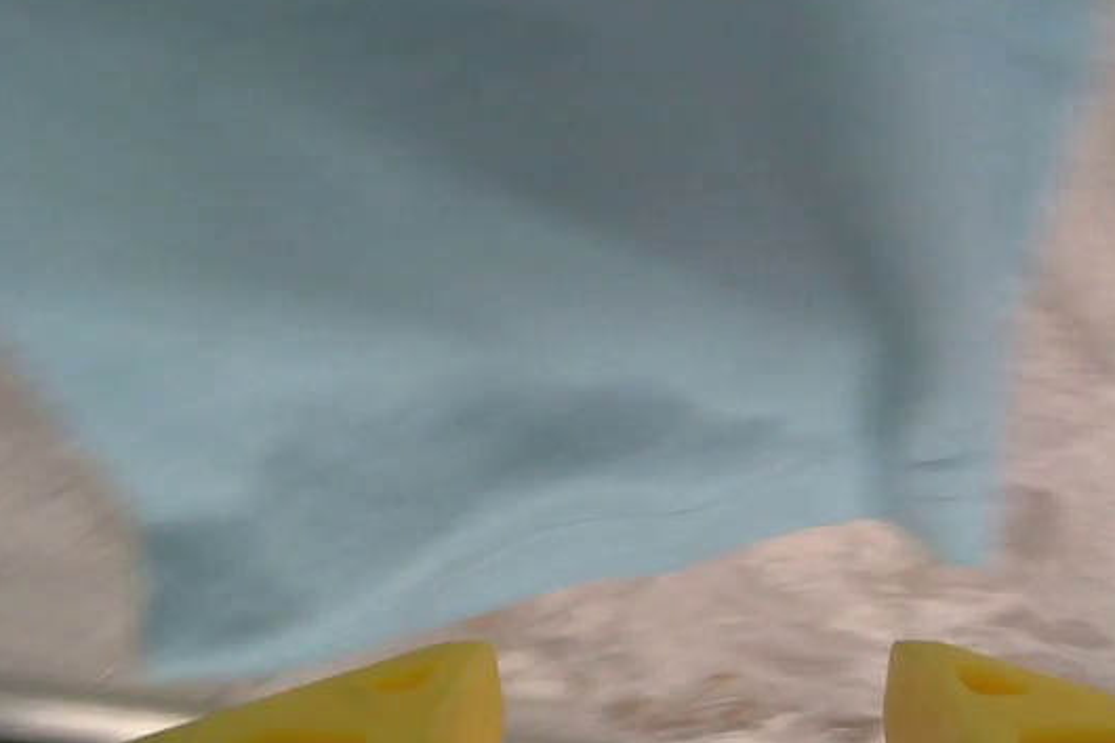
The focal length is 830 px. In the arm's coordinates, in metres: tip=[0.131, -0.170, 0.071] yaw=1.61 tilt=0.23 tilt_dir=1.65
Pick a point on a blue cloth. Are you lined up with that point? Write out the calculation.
Blue cloth: at (489, 238)
Where the gripper would land: (610, 426)
Error right in the image ≈ -0.018 m
Error up in the image ≈ 0.036 m
Image right, in the arm's axes = (cos(yaw), sin(yaw)) = (cos(1.61), sin(1.61)) = (-0.039, 0.999)
Image up, in the arm's axes = (-sin(yaw), cos(yaw)) = (-0.999, -0.039)
Move = error right × image right + error up × image up = -0.018 × (-0.039, 0.999) + 0.036 × (-0.999, -0.039) = (-0.035, -0.019) m
Target = tip + move = (0.131, -0.170) + (-0.035, -0.019) = (0.096, -0.189) m
Length of the move = √((-0.035)² + (-0.019)²) = 0.040 m
Lined up (within 0.02 m)? 0.040 ≥ 0.02, so no
